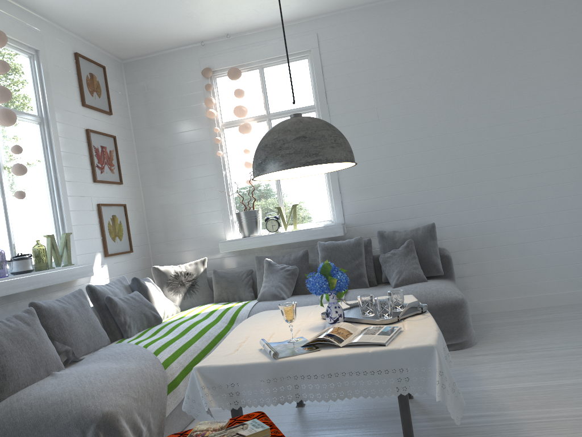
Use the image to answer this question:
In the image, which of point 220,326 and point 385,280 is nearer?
point 220,326

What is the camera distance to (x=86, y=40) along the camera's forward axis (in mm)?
5666

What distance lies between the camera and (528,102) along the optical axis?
5.53 m

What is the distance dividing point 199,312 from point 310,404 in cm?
192

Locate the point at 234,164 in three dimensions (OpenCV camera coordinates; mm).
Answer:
(-705, -790, 6278)

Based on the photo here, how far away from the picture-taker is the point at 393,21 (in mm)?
5779

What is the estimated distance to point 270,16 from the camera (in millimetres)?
5755

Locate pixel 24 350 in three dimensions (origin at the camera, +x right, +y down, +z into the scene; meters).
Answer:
(-1.71, 0.79, 3.23)

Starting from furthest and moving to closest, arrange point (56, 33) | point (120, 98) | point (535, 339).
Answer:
point (120, 98) > point (56, 33) > point (535, 339)

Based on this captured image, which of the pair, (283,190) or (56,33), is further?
(283,190)

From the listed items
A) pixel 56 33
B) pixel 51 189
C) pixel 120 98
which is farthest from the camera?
pixel 120 98

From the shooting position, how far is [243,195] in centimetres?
627

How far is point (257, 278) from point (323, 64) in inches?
104

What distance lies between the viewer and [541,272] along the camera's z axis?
557 centimetres

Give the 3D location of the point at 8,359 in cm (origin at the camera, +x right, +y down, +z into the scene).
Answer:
(-174, 81, 309)

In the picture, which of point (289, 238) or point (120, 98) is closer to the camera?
point (289, 238)

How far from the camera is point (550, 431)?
2723 mm

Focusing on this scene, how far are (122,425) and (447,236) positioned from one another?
4145mm

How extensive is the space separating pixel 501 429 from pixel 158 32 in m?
5.19

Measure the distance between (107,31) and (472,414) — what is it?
513 centimetres

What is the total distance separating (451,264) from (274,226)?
2.01 metres

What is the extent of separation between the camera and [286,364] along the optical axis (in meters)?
2.23

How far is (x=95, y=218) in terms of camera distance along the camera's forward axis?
17.6ft
